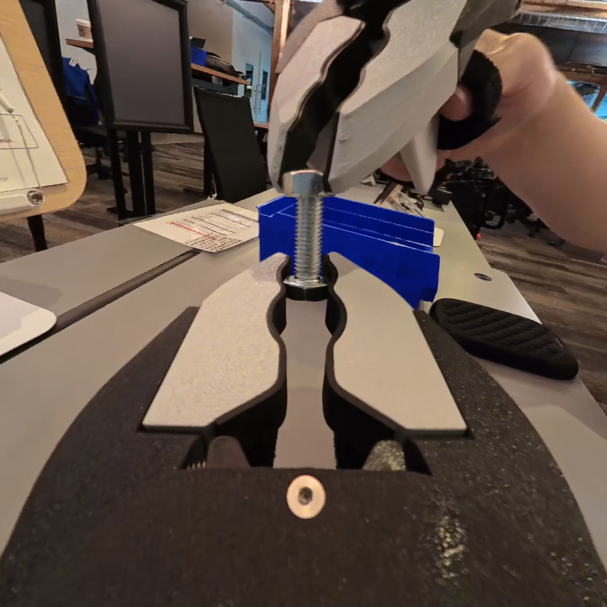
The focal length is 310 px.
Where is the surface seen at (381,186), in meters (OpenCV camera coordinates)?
(0.414, -0.625, 1.602)

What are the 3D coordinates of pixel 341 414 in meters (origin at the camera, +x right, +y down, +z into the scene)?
(0.009, 0.024, 0.074)

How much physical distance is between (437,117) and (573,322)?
8.828 ft

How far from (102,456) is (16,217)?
12.14 inches

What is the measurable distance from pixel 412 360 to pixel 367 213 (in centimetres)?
59.5

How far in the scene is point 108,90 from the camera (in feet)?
2.263

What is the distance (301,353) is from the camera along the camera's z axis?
364 mm

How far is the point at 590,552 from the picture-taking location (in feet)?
0.165

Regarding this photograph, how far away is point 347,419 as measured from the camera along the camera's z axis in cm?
7.3

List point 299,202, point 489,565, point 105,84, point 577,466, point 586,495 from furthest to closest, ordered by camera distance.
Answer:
1. point 105,84
2. point 577,466
3. point 586,495
4. point 299,202
5. point 489,565

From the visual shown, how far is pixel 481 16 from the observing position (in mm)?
87

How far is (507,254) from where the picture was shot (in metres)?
3.211

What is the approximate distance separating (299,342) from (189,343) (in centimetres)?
29.9

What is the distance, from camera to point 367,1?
12.4cm

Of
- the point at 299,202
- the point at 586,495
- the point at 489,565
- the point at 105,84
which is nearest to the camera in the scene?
the point at 489,565

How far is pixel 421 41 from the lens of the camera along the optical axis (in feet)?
0.300

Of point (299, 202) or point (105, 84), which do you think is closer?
point (299, 202)

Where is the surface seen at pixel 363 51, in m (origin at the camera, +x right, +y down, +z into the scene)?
(0.025, -0.104, 0.120)

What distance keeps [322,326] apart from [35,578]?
0.373 meters

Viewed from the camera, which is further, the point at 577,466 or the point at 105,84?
the point at 105,84

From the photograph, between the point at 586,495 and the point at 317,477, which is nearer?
the point at 317,477

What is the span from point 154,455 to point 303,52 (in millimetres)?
149

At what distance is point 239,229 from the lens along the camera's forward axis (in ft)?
2.177
